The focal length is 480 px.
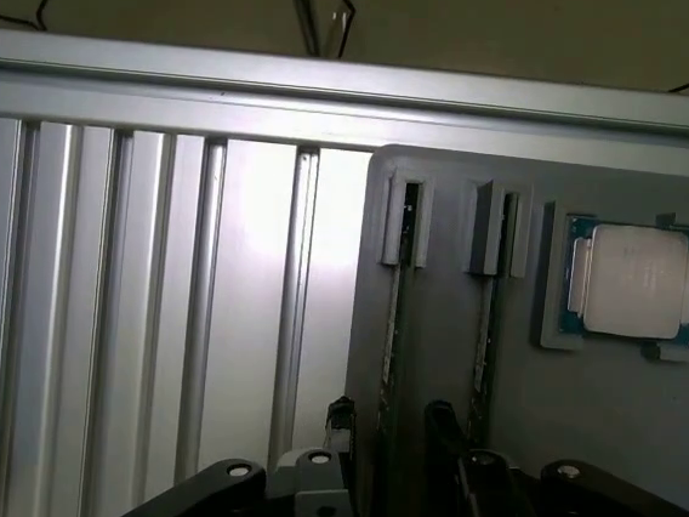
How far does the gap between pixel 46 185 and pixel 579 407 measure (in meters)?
0.241

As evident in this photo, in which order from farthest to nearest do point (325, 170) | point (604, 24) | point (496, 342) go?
point (604, 24) > point (325, 170) > point (496, 342)

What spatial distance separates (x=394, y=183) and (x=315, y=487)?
110 mm

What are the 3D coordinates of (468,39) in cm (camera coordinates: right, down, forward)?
(27.3, -48.1, 105.9)

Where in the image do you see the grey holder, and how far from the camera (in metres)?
(545,410), 0.190 metres

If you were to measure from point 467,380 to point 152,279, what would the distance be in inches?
5.44

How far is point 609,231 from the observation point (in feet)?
0.589

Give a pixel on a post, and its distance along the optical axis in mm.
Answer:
[399,221], 172 mm

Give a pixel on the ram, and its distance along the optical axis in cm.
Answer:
[392,327], 19.0 cm

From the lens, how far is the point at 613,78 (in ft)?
3.464

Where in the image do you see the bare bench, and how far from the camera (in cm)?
[146,319], 20.2 cm

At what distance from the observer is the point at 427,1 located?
1062 mm

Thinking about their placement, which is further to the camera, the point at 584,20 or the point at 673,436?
the point at 584,20

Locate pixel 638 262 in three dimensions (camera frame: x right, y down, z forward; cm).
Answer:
(11.2, 0.2, 17.8)

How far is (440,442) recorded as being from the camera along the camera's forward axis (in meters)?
0.123

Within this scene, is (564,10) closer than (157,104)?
No

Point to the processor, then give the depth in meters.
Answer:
(632,280), 0.178 meters

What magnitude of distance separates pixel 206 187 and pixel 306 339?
0.254 feet

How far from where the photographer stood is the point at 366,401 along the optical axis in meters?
0.192

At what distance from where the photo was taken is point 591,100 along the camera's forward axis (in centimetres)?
20.1

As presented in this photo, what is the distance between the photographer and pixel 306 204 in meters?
0.205

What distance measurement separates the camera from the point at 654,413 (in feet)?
0.623
